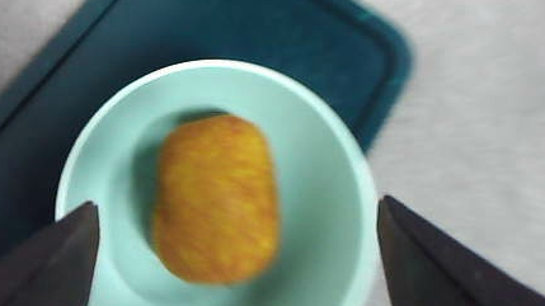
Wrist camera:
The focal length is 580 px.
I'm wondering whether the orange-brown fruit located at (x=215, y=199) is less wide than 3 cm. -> Nope.
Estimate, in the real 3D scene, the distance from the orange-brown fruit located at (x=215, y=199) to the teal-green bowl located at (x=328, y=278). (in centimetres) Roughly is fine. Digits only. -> 5
